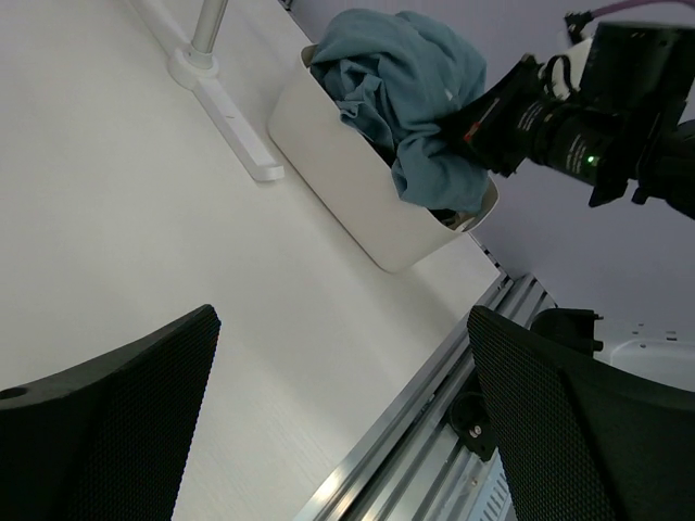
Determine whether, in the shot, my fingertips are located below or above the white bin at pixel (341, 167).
In the shot, the fingertips are below the white bin at pixel (341, 167).
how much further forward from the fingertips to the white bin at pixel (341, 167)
Still 32.4 centimetres.
